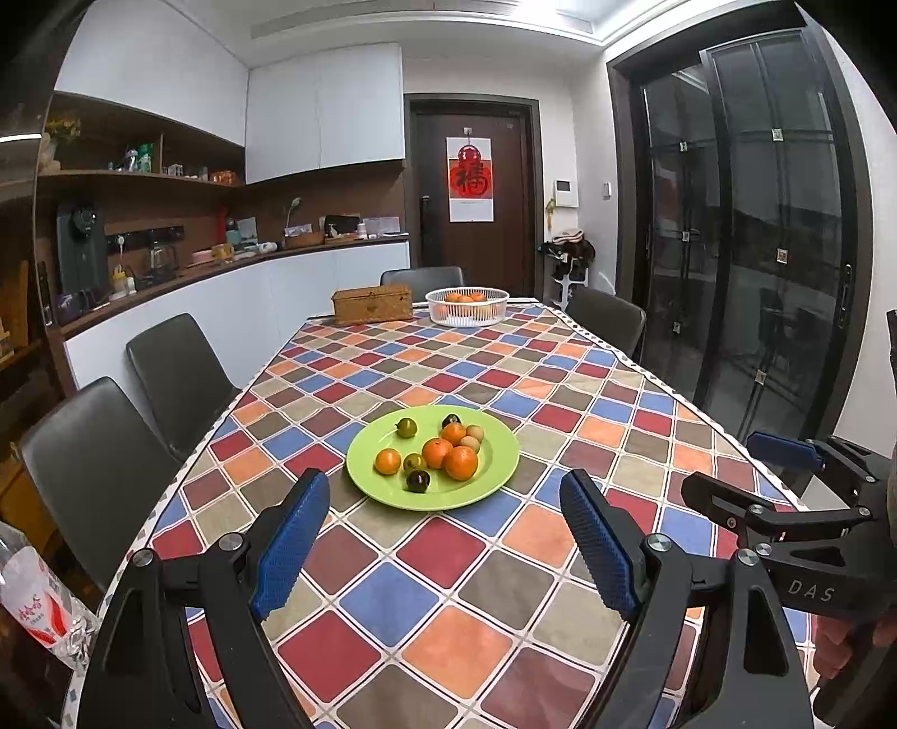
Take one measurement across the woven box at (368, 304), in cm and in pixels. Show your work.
Physical size ≈ 24.7 cm
Endpoints: (334, 309), (411, 300)
Apparent size = √((411 - 334)² + (309 - 300)²) = 78 px
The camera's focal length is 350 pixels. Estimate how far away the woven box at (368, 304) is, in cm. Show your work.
Depth = focal length · physical size / apparent size = 350 · 24.7 / 78 = 110.8 cm
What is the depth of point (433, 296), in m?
1.09
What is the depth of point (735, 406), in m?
1.13
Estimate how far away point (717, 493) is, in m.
0.11
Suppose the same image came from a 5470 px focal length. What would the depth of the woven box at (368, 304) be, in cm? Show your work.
Depth = focal length · physical size / apparent size = 5470 · 24.7 / 78 = 1732.2 cm
